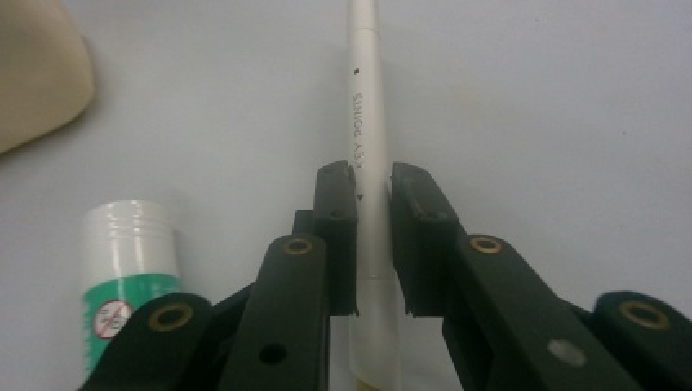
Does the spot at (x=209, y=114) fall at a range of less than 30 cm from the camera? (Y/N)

Y

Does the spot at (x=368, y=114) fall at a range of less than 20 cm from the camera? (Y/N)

Y

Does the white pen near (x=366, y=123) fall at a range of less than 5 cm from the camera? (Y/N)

N

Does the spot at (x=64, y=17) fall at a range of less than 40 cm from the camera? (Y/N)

Y

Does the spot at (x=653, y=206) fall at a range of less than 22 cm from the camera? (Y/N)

Y

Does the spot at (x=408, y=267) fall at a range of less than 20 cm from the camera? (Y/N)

Y

